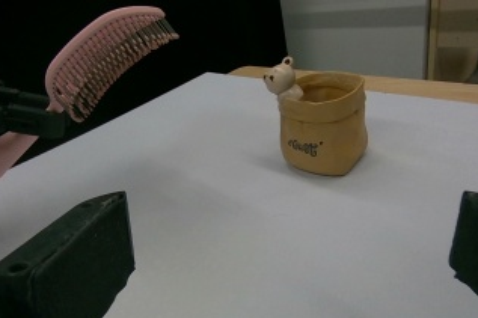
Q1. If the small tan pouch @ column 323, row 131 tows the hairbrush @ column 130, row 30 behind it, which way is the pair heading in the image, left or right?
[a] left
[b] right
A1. [b]

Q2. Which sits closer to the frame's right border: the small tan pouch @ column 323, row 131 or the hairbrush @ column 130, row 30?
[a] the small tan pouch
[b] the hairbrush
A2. [a]

